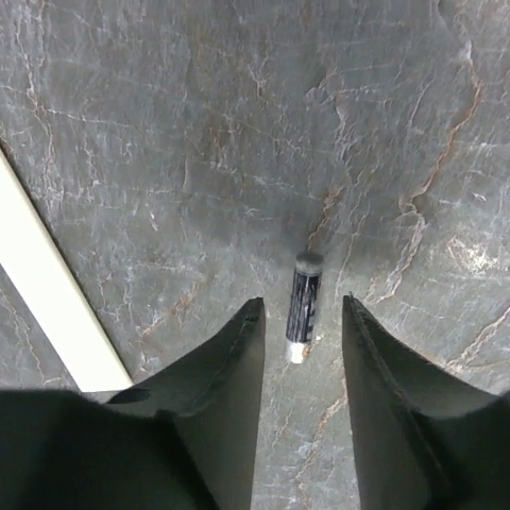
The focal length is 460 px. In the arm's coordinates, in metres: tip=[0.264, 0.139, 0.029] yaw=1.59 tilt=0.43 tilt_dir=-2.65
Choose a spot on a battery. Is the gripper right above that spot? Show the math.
Battery: at (308, 262)
Spot straight below the gripper: (315, 276)
Offset right in the picture ≈ -0.003 m
Offset up in the picture ≈ 0.005 m
Picture right, in the arm's axes = (cos(yaw), sin(yaw)) = (cos(1.59), sin(1.59)) = (-0.019, 1.000)
Picture up, in the arm's axes = (-sin(yaw), cos(yaw)) = (-1.000, -0.019)
Move = offset right · picture right + offset up · picture up = -0.003 · (-0.019, 1.000) + 0.005 · (-1.000, -0.019) = (-0.005, -0.003) m
New position = tip + move = (0.264, 0.139) + (-0.005, -0.003) = (0.259, 0.136) m
Distance to move = √((-0.005)² + (-0.003)²) = 0.006 m
Lined up (within 0.02 m)? 0.006 < 0.02, so yes
